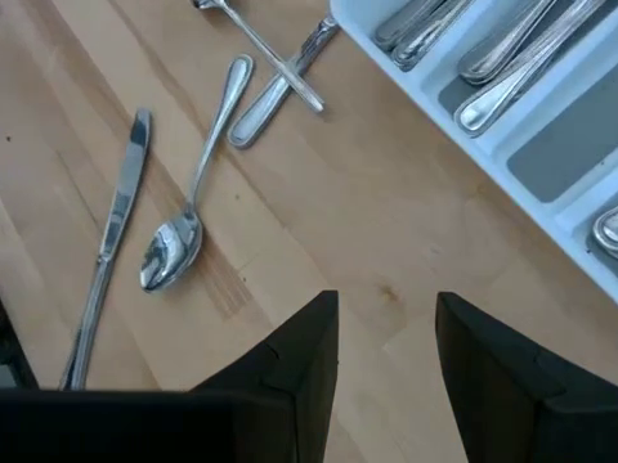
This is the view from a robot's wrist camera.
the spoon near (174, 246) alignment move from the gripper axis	Left by 128 mm, down by 50 mm
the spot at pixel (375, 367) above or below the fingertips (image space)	Below
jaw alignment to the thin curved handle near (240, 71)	Left by 90 mm, up by 61 mm
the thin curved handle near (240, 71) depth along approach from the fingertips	230 mm
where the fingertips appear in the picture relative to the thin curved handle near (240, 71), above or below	Below
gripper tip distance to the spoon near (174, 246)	214 mm
